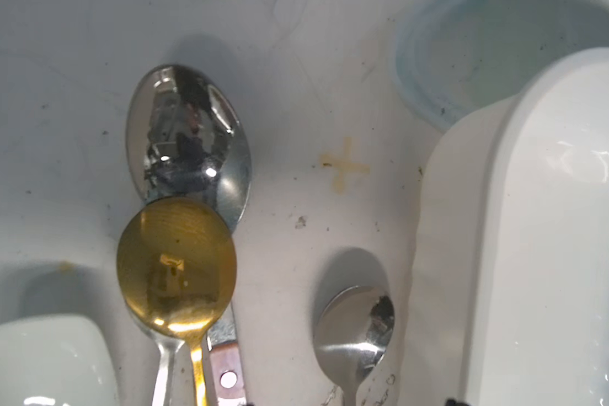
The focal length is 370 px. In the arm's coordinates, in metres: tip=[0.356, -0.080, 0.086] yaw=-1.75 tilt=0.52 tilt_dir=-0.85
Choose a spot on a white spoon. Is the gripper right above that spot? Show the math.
White spoon: pixel (49, 386)
Going straight down, the gripper lands at: (297, 304)
Gap right in the picture ≈ -0.087 m
Gap up in the picture ≈ -0.012 m
Picture right, in the arm's axes = (cos(yaw), sin(yaw)) = (cos(-1.75), sin(-1.75)) = (-0.178, -0.984)
Picture up, in the arm's axes = (-sin(yaw), cos(yaw)) = (0.984, -0.178)
Move = gap right × picture right + gap up × picture up = -0.087 × (-0.178, -0.984) + (-0.012) × (0.984, -0.178) = (0.004, 0.088) m
Target = tip + move = (0.356, -0.080) + (0.004, 0.088) = (0.360, 0.008) m
Distance to move = √(0.004² + 0.088²) = 0.088 m
Lined up (within 0.02 m)? 0.088 ≥ 0.02, so no
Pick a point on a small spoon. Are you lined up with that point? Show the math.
Small spoon: pixel (355, 324)
Going straight down, the gripper lands at: (297, 304)
Gap right in the picture ≈ 0.019 m
Gap up in the picture ≈ -0.003 m
Picture right, in the arm's axes = (cos(yaw), sin(yaw)) = (cos(-1.75), sin(-1.75)) = (-0.178, -0.984)
Picture up, in the arm's axes = (-sin(yaw), cos(yaw)) = (0.984, -0.178)
Move = gap right × picture right + gap up × picture up = 0.019 × (-0.178, -0.984) + (-0.003) × (0.984, -0.178) = (-0.006, -0.018) m
Target = tip + move = (0.356, -0.080) + (-0.006, -0.018) = (0.350, -0.098) m
Distance to move = √((-0.006)² + (-0.018)²) = 0.019 m
Lined up (within 0.02 m)? 0.019 < 0.02, so yes
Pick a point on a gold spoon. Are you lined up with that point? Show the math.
Gold spoon: pixel (175, 246)
Going straight down, the gripper lands at: (297, 304)
Gap right in the picture ≈ -0.046 m
Gap up in the picture ≈ 0.030 m
Picture right, in the arm's axes = (cos(yaw), sin(yaw)) = (cos(-1.75), sin(-1.75)) = (-0.178, -0.984)
Picture up, in the arm's axes = (-sin(yaw), cos(yaw)) = (0.984, -0.178)
Move = gap right × picture right + gap up × picture up = -0.046 × (-0.178, -0.984) + 0.030 × (0.984, -0.178) = (0.038, 0.040) m
Target = tip + move = (0.356, -0.080) + (0.038, 0.040) = (0.394, -0.040) m
Distance to move = √(0.038² + 0.040²) = 0.055 m
Lined up (within 0.02 m)? 0.055 ≥ 0.02, so no
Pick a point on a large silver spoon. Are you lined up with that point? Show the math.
Large silver spoon: pixel (186, 140)
Going straight down, the gripper lands at: (297, 304)
Gap right in the picture ≈ -0.041 m
Gap up in the picture ≈ 0.065 m
Picture right, in the arm's axes = (cos(yaw), sin(yaw)) = (cos(-1.75), sin(-1.75)) = (-0.178, -0.984)
Picture up, in the arm's axes = (-sin(yaw), cos(yaw)) = (0.984, -0.178)
Move = gap right × picture right + gap up × picture up = -0.041 × (-0.178, -0.984) + 0.065 × (0.984, -0.178) = (0.071, 0.029) m
Target = tip + move = (0.356, -0.080) + (0.071, 0.029) = (0.427, -0.051) m
Distance to move = √(0.071² + 0.029²) = 0.077 m
Lined up (within 0.02 m)? 0.077 ≥ 0.02, so no
